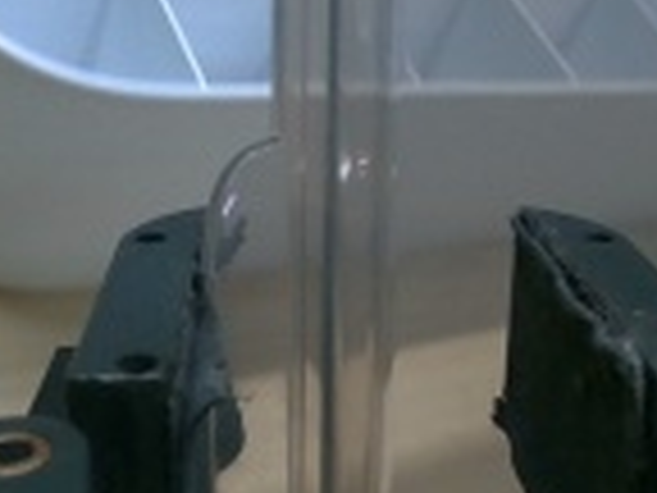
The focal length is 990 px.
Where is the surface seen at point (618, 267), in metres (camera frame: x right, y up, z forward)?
(0.027, -0.002, 0.093)

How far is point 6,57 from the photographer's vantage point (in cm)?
17.4

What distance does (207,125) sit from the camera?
0.196 m

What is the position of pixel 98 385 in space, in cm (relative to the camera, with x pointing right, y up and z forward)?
(-1.7, -1.0, 7.2)

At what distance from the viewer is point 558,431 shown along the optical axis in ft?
0.297

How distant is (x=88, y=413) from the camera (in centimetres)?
7.2

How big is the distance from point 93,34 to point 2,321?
0.080 metres

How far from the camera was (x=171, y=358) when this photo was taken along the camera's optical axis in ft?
0.250

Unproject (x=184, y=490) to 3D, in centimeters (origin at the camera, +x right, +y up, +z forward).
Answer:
(-1.1, -1.9, 7.7)

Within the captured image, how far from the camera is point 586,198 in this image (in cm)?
17.1

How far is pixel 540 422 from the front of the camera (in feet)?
0.314

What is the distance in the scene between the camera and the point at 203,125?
196 mm

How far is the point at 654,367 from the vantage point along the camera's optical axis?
75 millimetres

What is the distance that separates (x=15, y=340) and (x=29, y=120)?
65 millimetres
